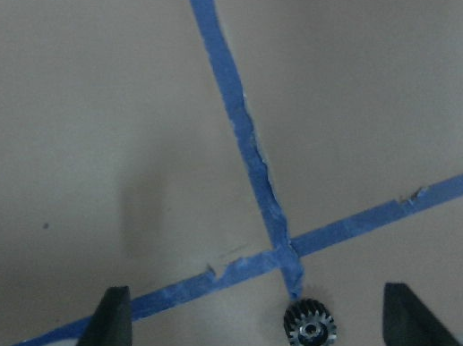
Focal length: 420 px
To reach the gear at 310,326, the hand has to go right.
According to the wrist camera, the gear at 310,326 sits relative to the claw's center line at 2.5 cm down.
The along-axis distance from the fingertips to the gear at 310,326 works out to 2.1 cm.
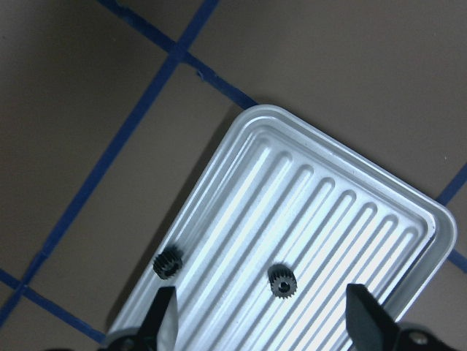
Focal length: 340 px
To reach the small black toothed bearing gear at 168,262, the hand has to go left.
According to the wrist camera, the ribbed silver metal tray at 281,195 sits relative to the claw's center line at 2.9 cm up.
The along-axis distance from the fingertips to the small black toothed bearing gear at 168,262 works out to 10.3 cm.
